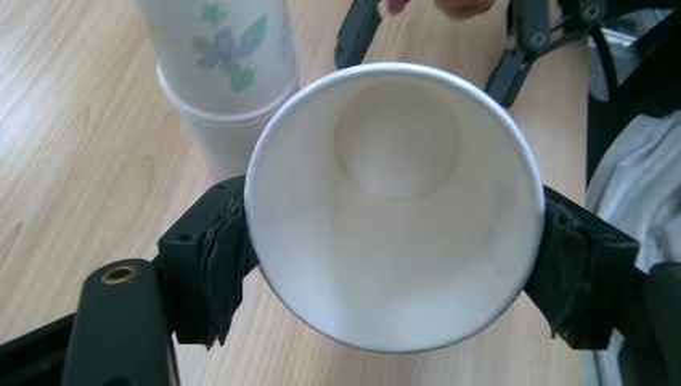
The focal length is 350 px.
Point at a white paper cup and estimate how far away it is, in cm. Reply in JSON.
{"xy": [395, 197], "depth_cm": 15.9}
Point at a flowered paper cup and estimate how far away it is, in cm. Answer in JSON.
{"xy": [220, 41], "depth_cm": 13.4}
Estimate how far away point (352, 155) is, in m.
0.15
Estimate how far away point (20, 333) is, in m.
0.22
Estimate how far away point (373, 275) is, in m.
0.11
